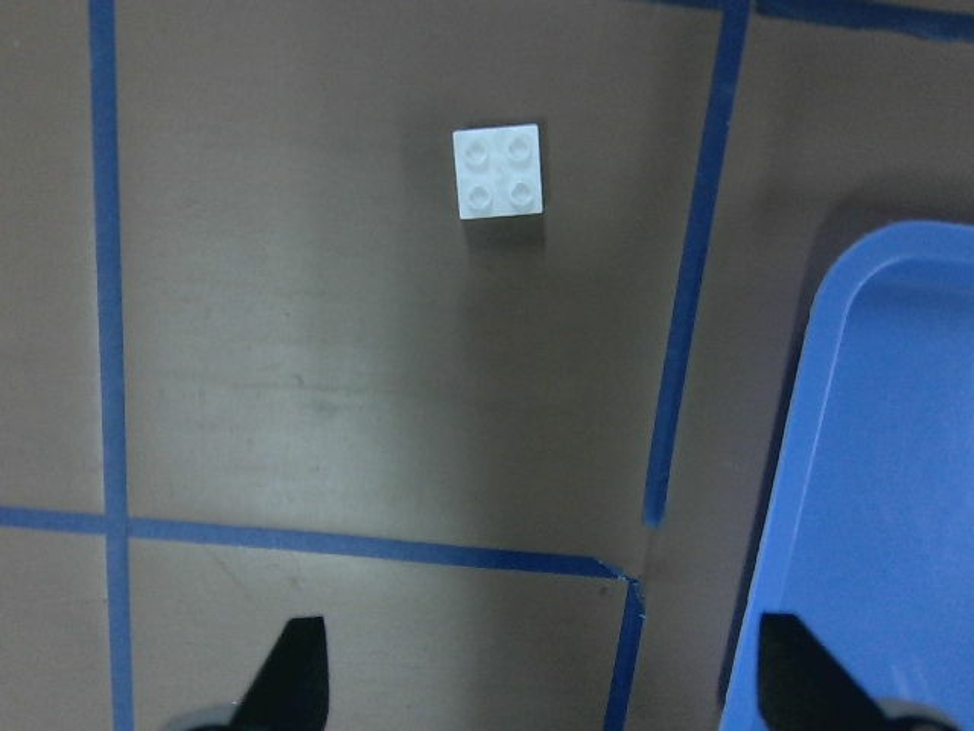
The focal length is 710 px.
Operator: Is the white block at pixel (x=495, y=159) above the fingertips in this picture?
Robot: Yes.
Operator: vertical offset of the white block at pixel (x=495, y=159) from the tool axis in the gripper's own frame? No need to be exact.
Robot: Go 13 cm up.
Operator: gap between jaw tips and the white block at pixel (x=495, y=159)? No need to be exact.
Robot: Close to 19 cm.
